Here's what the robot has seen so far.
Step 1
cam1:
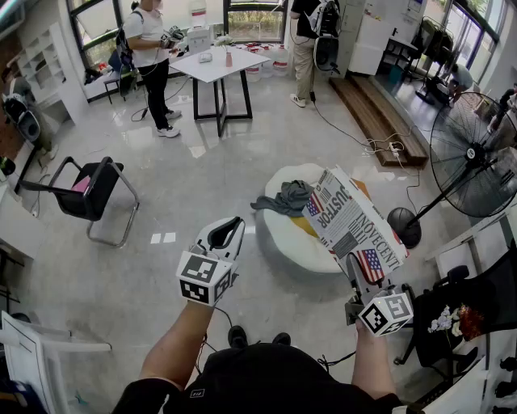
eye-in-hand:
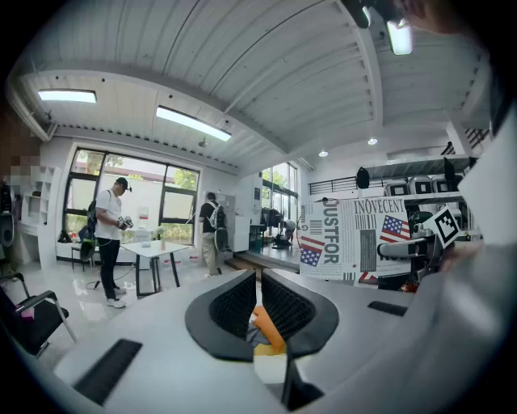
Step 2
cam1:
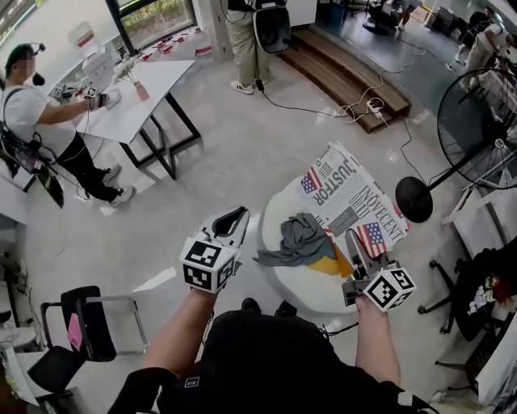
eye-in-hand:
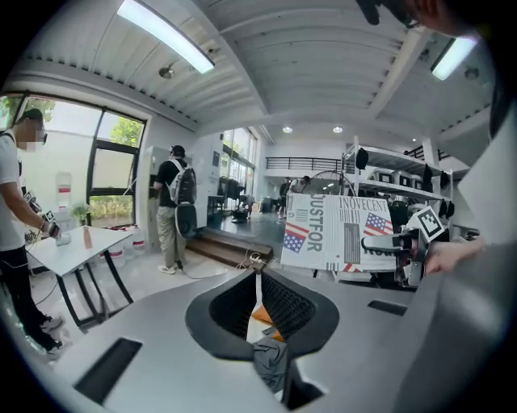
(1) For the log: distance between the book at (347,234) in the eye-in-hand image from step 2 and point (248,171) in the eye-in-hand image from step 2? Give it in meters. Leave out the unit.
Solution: 6.61
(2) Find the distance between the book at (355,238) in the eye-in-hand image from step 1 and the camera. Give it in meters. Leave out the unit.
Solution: 0.21
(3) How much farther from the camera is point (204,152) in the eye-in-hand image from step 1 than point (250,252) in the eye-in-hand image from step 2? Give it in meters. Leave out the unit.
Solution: 0.99
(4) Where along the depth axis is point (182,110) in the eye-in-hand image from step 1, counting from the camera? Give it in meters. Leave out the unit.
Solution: 1.54
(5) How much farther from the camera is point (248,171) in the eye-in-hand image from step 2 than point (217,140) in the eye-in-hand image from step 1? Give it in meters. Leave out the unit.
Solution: 3.94
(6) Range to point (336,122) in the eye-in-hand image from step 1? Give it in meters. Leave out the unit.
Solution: 1.73
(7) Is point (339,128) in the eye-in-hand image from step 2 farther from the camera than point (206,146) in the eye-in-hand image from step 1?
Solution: yes
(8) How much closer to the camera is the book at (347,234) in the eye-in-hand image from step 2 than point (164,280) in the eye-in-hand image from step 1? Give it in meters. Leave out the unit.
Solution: 1.51
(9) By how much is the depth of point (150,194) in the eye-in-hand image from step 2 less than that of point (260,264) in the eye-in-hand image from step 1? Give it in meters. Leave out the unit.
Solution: 0.95
